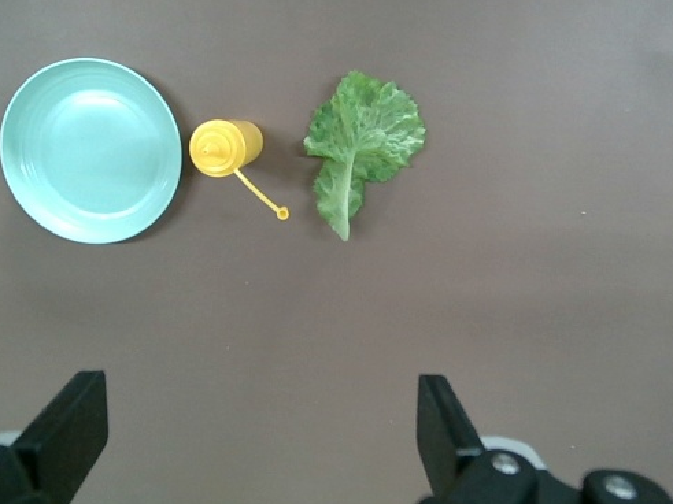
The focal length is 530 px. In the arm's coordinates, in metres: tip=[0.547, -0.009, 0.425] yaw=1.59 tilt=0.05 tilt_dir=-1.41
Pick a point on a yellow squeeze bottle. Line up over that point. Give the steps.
Yellow squeeze bottle: pixel (224, 144)
Going straight down, the gripper lands at: (307, 200)
Offset right in the picture ≈ -0.063 m
Offset up in the picture ≈ 0.067 m
Picture right, in the arm's axes = (cos(yaw), sin(yaw)) = (cos(1.59), sin(1.59)) = (-0.019, 1.000)
Picture up, in the arm's axes = (-sin(yaw), cos(yaw)) = (-1.000, -0.019)
Move = offset right × picture right + offset up × picture up = -0.063 × (-0.019, 1.000) + 0.067 × (-1.000, -0.019) = (-0.066, -0.064) m
Target = tip + move = (0.547, -0.009) + (-0.066, -0.064) = (0.481, -0.073) m
Distance to move = √((-0.066)² + (-0.064)²) = 0.092 m
Lined up before the move (within 0.02 m)? 0.092 ≥ 0.02, so no
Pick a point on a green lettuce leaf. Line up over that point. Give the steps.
Green lettuce leaf: pixel (368, 130)
Going straight down, the gripper lands at: (307, 200)
Offset right in the picture ≈ 0.064 m
Offset up in the picture ≈ 0.076 m
Picture right, in the arm's axes = (cos(yaw), sin(yaw)) = (cos(1.59), sin(1.59)) = (-0.019, 1.000)
Picture up, in the arm's axes = (-sin(yaw), cos(yaw)) = (-1.000, -0.019)
Move = offset right × picture right + offset up × picture up = 0.064 × (-0.019, 1.000) + 0.076 × (-1.000, -0.019) = (-0.077, 0.063) m
Target = tip + move = (0.547, -0.009) + (-0.077, 0.063) = (0.470, 0.054) m
Distance to move = √((-0.077)² + 0.063²) = 0.099 m
Lined up before the move (within 0.02 m)? 0.099 ≥ 0.02, so no
